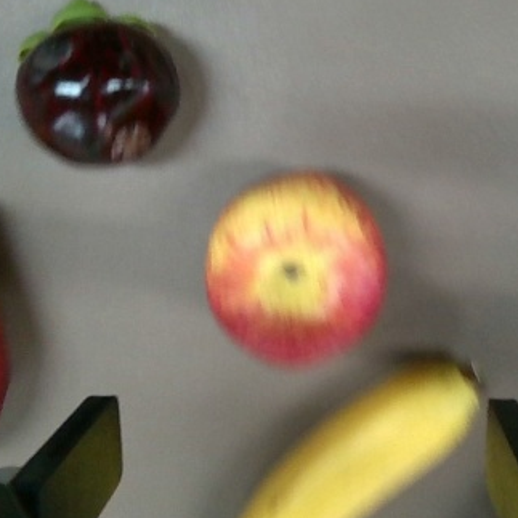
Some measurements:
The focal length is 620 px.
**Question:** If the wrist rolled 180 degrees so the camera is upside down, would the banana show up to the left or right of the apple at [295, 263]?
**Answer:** left

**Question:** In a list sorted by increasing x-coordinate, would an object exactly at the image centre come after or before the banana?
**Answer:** before

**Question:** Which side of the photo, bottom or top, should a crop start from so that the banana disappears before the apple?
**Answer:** bottom

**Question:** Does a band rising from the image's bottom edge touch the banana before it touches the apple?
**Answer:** yes

